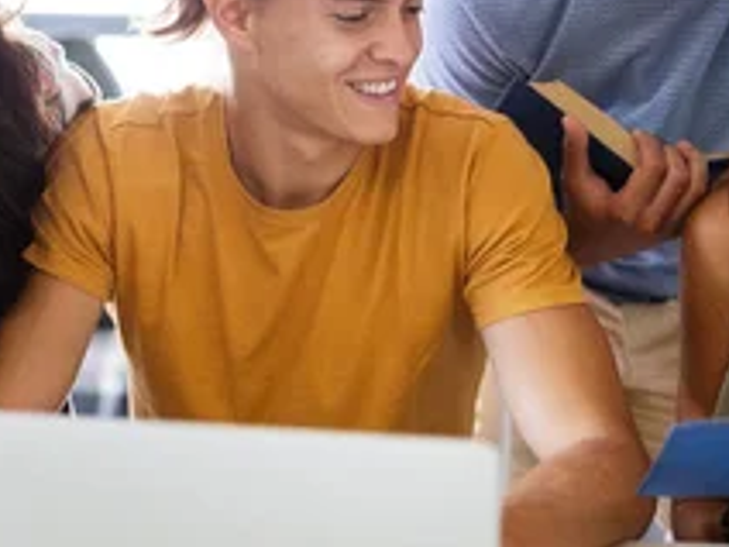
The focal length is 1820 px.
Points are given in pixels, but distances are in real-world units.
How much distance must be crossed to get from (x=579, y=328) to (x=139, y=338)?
437 mm

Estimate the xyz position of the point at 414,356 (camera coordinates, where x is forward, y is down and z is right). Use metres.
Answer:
(1.79, 0.08, 0.05)

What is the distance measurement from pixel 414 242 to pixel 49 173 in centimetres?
37

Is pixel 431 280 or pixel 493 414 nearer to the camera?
pixel 431 280

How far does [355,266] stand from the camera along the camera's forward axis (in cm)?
177

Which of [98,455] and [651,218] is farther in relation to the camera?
[651,218]

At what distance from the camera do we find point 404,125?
181 cm

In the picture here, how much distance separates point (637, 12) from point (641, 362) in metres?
0.46

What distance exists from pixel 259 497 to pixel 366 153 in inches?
33.4

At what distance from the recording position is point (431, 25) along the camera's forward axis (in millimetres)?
2314

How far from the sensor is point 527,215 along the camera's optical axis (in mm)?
1721

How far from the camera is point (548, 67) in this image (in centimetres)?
219

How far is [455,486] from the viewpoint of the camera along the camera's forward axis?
3.21 ft

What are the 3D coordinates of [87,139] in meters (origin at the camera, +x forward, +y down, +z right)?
(1.79, -0.13, -0.27)

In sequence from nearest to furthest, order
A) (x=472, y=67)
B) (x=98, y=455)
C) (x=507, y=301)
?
(x=98, y=455) < (x=507, y=301) < (x=472, y=67)

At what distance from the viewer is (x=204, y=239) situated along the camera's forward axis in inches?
70.2

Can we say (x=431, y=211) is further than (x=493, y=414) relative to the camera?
No

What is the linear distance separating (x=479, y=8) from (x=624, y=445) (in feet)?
2.70

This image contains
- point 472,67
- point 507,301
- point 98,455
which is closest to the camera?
point 98,455

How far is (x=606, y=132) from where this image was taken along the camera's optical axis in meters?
1.92

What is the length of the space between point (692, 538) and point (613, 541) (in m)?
0.25

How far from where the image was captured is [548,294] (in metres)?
1.68

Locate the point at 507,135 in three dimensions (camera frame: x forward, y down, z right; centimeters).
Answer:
(179, -13, 14)
